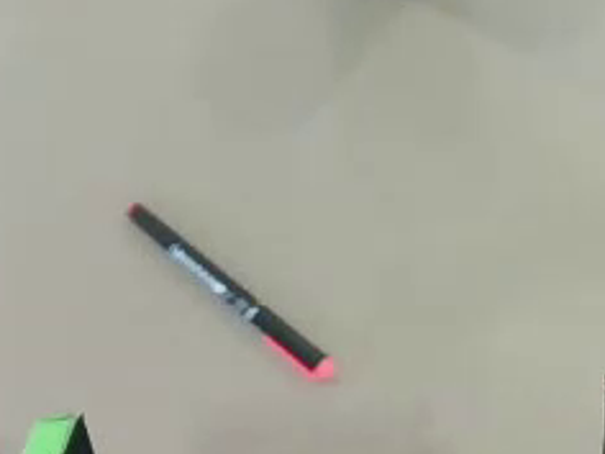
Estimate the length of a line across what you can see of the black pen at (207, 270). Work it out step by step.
Actual size ≈ 13.7 cm
Endpoints: (132, 205), (331, 378)
Size in the image = sqrt((331 - 132)^2 + (378 - 205)^2) = 264 px
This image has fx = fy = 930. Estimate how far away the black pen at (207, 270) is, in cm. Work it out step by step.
Distance from the camera = focal length * actual size / size in the image = 930 * 13.7 / 264 = 48.3 cm
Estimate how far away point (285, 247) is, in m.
0.479
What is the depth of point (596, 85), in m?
0.506
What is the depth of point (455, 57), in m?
0.512
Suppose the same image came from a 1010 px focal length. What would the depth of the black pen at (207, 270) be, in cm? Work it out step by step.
Distance from the camera = focal length * actual size / size in the image = 1010 * 13.7 / 264 = 52.4 cm
